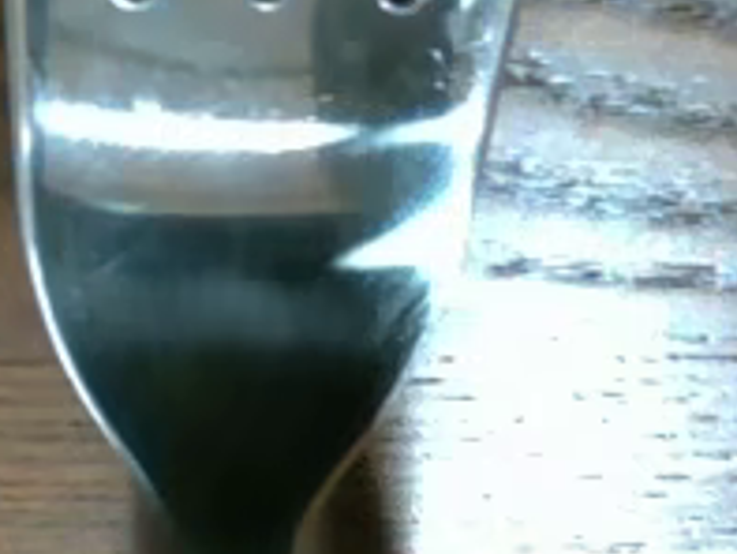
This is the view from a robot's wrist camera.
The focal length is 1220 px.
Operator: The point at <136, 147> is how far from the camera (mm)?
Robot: about 67 millimeters
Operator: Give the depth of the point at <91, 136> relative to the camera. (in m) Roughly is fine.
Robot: about 0.07 meters
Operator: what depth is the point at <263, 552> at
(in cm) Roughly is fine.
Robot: about 8 centimeters
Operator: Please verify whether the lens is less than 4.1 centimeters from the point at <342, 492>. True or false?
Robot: false
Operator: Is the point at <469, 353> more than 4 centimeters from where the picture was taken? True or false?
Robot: true
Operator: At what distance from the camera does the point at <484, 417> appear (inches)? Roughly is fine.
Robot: about 3 inches
